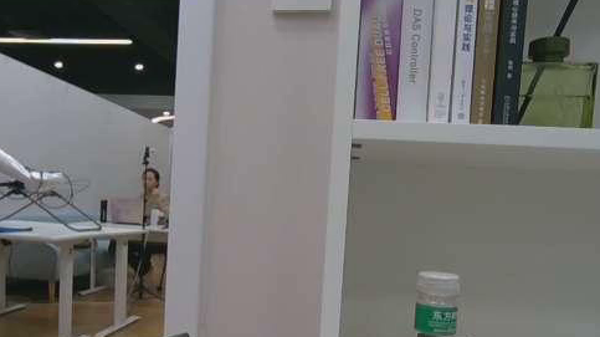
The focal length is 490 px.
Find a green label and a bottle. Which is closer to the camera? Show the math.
Green label: pixel (432, 320), depth ≈ 46.7 cm
Bottle: pixel (563, 96), depth ≈ 52.7 cm
Comparison: 46.7 < 52.7
Closer to the camera: green label
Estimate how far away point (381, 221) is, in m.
0.69
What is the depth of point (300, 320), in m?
0.72
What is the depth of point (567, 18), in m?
0.55
